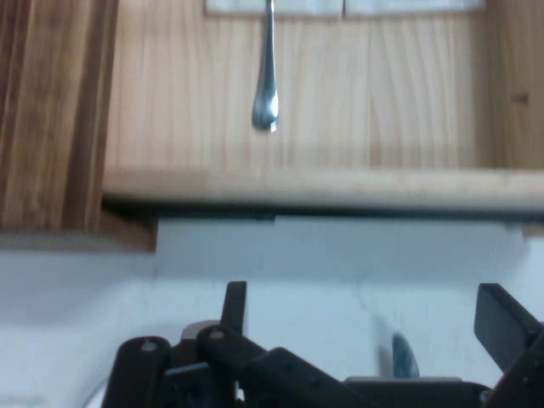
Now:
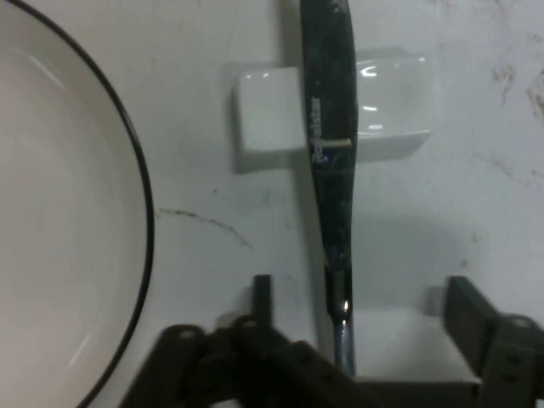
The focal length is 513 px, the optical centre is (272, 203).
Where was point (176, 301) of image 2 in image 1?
out of view
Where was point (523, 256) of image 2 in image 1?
out of view
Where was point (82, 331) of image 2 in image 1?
out of view
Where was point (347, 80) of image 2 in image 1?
out of view
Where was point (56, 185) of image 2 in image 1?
out of view
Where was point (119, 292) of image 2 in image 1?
out of view
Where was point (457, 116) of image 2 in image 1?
out of view
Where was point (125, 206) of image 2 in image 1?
out of view
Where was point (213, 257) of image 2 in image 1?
out of view
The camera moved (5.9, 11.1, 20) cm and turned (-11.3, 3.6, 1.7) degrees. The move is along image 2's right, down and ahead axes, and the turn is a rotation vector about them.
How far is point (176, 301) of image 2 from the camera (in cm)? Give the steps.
In image 1: out of view, so can't triangulate
Depth by eye ≈ 20.0 cm
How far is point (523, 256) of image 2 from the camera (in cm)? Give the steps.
In image 1: out of view, so can't triangulate
Depth by eye ≈ 19.9 cm
